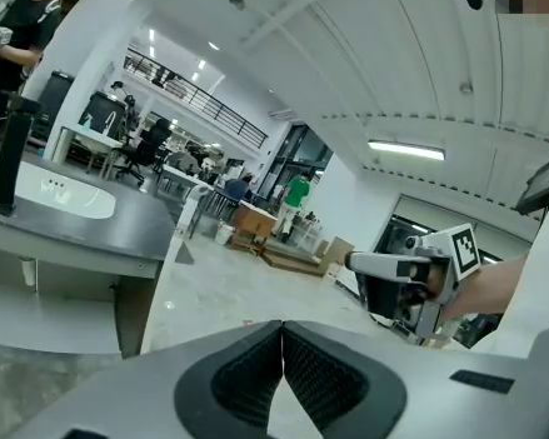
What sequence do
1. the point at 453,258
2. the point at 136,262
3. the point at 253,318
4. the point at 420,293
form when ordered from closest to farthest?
the point at 453,258 → the point at 420,293 → the point at 136,262 → the point at 253,318

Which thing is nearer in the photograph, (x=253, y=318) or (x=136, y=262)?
(x=136, y=262)

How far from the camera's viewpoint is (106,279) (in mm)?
646

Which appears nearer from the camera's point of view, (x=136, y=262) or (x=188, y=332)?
(x=136, y=262)

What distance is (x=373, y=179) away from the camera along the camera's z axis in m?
4.100

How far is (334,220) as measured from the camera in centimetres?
442.5

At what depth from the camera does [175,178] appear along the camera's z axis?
230.9 centimetres

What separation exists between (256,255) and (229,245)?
1.689 ft

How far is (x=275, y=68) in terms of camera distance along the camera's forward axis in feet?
7.903

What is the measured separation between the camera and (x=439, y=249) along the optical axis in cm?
19.4

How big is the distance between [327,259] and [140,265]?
4125mm

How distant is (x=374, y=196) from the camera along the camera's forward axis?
3.972 m

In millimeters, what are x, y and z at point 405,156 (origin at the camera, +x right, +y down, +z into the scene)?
(2338, -1147, 2905)

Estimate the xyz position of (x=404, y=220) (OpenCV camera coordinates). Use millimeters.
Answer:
(2742, 3, 3518)

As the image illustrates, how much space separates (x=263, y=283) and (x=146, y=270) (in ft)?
6.778

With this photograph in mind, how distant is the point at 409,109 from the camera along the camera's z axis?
6.300 feet

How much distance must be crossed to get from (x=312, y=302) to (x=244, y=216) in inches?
63.68

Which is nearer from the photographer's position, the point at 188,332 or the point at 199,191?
the point at 199,191

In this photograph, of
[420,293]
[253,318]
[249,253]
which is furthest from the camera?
[249,253]

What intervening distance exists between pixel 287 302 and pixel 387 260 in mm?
2096

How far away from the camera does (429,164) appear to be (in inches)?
104.87

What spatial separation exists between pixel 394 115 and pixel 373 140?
49.1cm

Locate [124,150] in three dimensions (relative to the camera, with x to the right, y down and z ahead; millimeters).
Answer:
(-2119, -995, 2215)
